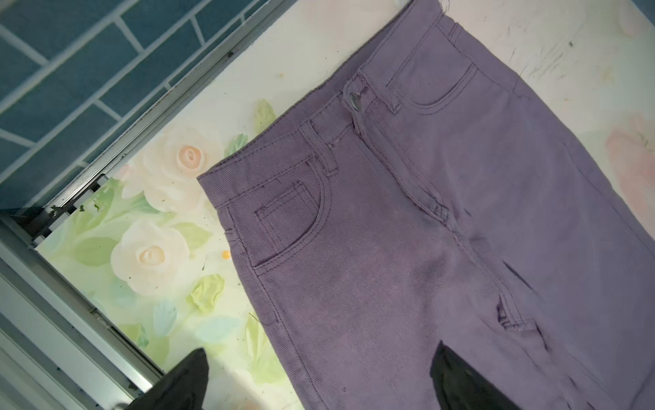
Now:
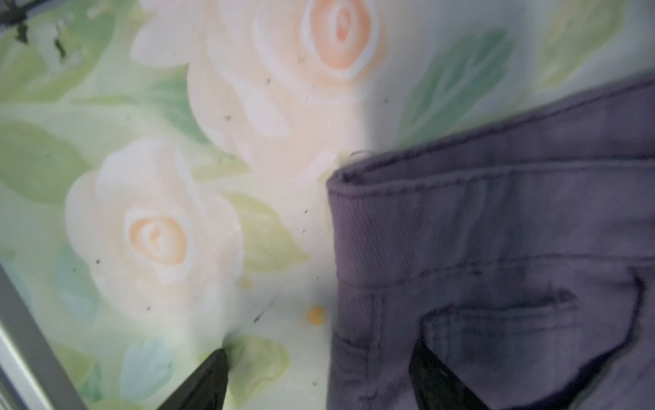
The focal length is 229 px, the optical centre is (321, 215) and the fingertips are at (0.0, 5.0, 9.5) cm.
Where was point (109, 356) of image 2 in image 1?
[146, 319]
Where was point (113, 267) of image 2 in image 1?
[136, 277]
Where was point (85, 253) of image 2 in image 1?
[123, 276]
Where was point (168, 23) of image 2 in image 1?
[132, 181]
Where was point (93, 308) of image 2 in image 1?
[133, 299]
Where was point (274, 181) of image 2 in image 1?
[188, 213]
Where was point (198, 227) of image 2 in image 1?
[166, 243]
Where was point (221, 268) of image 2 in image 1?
[181, 255]
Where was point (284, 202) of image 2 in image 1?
[194, 218]
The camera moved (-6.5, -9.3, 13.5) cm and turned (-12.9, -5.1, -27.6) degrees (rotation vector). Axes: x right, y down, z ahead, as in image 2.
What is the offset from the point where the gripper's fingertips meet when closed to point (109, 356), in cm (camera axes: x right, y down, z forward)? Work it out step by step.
Same point in image 1: (146, 319)
Lens distortion: small
With the camera's turn undone = (146, 319) rotated by (12.9, 5.1, 27.6) degrees = (167, 182)
Disparity in y = 182 - 356 = -174 px
Pixels from centre = 182 - 215 = -33 px
Depth = (focal length * move down - pixels from centre * move ahead) / disparity = (229 * (-9.3) - (-33) * 13.5) / (-174) = (-2129.7 - (-445.5)) / (-174) = -1684.2 / (-174) = 9.7 cm
Right of the camera: about -9.0 cm
Down from the camera: about 5.6 cm
From the fingertips = (right, down, depth) - fingertips = (-9.0, 5.6, 9.7) - (0.0, 5.0, 9.5) = (-9.0, 0.6, 0.2) cm
If I closed now, would that point be between the fingertips? no
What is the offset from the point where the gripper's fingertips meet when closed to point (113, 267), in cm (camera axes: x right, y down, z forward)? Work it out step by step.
Same point in image 1: (136, 277)
Lens distortion: small
With the camera's turn undone = (136, 277) rotated by (12.9, 5.1, 27.6) degrees = (171, 142)
Disparity in y = 142 - 267 = -125 px
Pixels from centre = 142 - 215 = -73 px
Depth = (focal length * move down - pixels from centre * move ahead) / disparity = (229 * (-9.3) - (-73) * 13.5) / (-125) = (-2129.7 - (-985.5)) / (-125) = -1144.2 / (-125) = 9.2 cm
Right of the camera: about -8.4 cm
Down from the camera: about 1.9 cm
From the fingertips = (right, down, depth) - fingertips = (-8.4, 1.9, 9.2) - (0.0, 5.0, 9.5) = (-8.4, -3.1, -0.3) cm
If I closed now, would that point be between the fingertips? no
